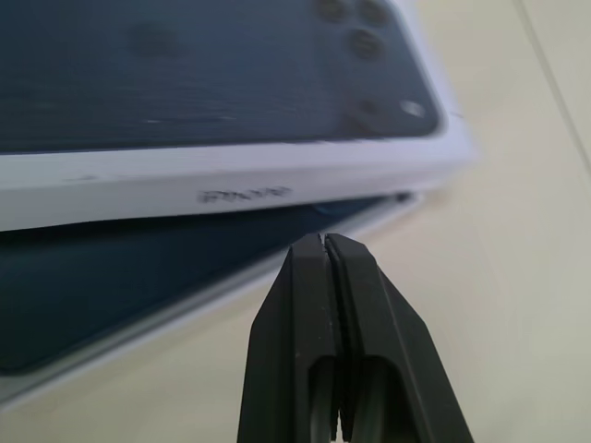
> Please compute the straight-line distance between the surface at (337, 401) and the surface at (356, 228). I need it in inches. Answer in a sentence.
They're about 3.8 in apart.
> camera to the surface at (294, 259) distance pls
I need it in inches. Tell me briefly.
Roughly 3.0 in.
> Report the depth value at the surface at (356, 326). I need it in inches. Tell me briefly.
Depth: 2.5 in.
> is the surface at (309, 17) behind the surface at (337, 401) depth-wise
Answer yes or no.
yes
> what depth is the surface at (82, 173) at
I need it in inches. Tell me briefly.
Roughly 3.3 in.
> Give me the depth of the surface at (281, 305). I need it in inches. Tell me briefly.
Roughly 2.7 in.
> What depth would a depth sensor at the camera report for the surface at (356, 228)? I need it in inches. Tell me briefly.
6.1 in or so.
